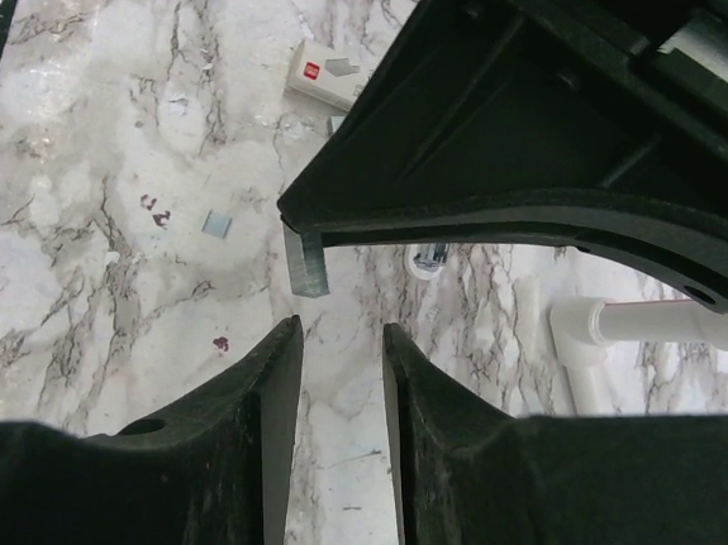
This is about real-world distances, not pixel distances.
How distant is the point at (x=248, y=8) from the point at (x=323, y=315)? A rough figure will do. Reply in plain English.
The distance is about 197 mm.

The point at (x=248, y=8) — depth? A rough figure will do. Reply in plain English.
Roughly 304 mm.

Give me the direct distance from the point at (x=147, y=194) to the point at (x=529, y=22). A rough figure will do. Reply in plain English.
That's roughly 232 mm.

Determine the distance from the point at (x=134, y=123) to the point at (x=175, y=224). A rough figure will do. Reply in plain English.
Close to 61 mm.

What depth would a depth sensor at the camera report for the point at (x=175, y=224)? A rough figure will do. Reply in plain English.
282 mm or so.

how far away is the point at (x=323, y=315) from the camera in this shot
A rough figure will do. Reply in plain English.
Estimated at 312 mm.

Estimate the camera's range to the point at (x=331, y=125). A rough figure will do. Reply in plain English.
About 319 mm.

